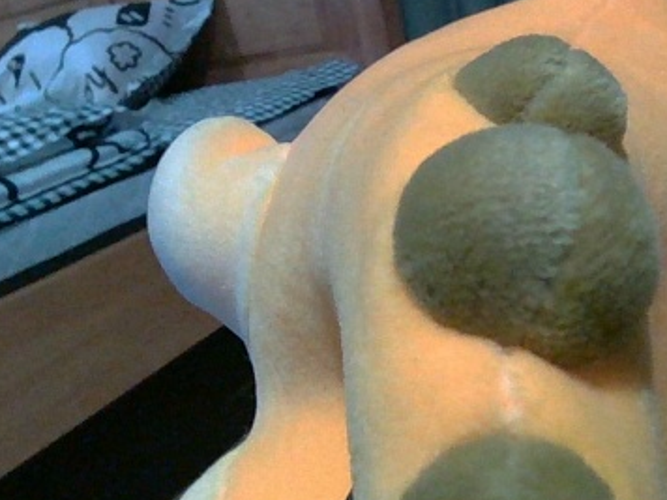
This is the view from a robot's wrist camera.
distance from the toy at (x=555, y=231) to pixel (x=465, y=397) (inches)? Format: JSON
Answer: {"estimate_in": 0.6}
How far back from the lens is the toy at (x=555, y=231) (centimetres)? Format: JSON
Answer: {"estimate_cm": 6.0}
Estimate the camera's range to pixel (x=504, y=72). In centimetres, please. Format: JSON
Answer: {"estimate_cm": 7.6}
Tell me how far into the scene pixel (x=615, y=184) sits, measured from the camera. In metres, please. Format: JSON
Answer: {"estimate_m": 0.061}
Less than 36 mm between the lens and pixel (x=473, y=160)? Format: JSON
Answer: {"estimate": false}
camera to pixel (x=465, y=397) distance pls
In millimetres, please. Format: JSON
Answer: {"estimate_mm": 62}
